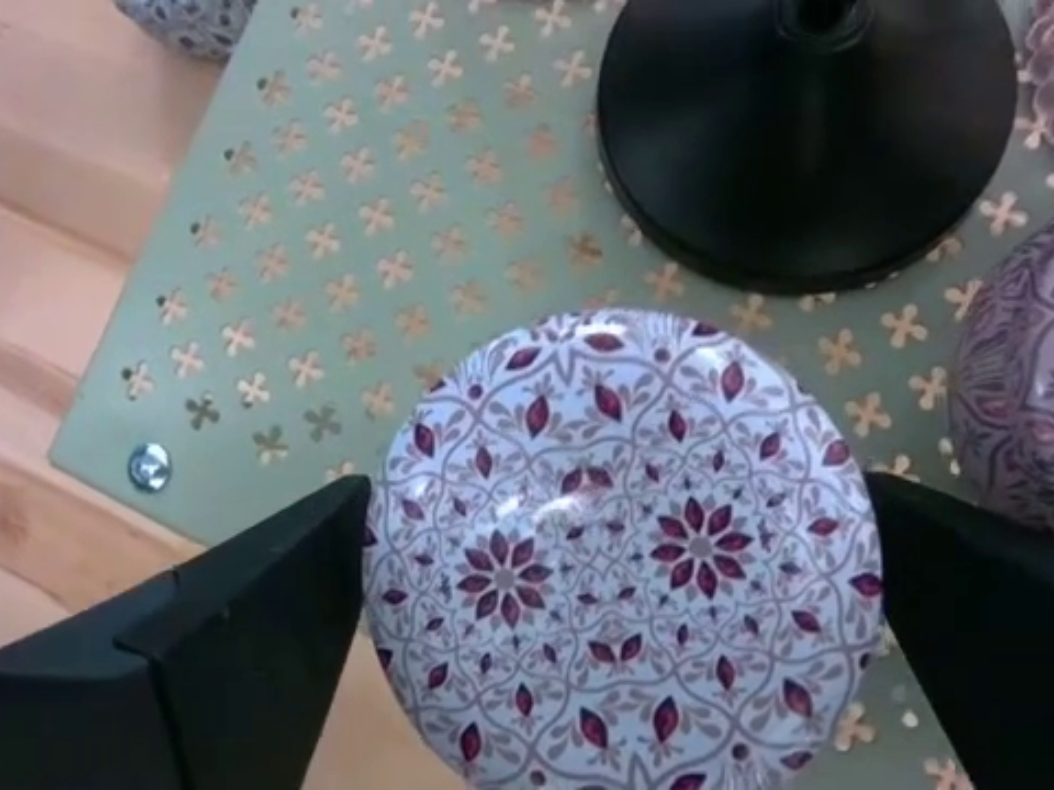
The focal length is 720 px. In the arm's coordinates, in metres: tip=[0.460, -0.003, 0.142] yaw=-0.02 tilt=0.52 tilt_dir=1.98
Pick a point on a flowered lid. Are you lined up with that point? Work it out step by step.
Flowered lid: pixel (622, 547)
Where the gripper would land: (632, 513)
Offset right in the image ≈ 0.003 m
Offset up in the image ≈ -0.003 m
Image right, in the arm's axes = (cos(yaw), sin(yaw)) = (cos(-0.02), sin(-0.02)) = (1.000, -0.020)
Image up, in the arm's axes = (-sin(yaw), cos(yaw)) = (0.020, 1.000)
Move = offset right × image right + offset up × image up = 0.003 × (1.000, -0.020) + (-0.003) × (0.020, 1.000) = (0.003, -0.003) m
New position = tip + move = (0.460, -0.003) + (0.003, -0.003) = (0.463, -0.006) m
Length of the move = √(0.003² + (-0.003)²) = 0.004 m
Lined up (within 0.02 m)? 0.004 < 0.02, so yes
